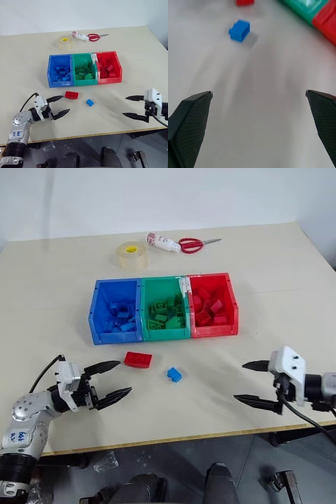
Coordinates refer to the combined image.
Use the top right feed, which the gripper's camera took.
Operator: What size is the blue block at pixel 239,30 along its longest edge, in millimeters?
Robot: roughly 34 millimeters
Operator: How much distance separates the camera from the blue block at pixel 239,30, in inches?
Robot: roughly 7.8 inches
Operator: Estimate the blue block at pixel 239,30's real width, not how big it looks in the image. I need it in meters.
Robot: roughly 0.024 meters
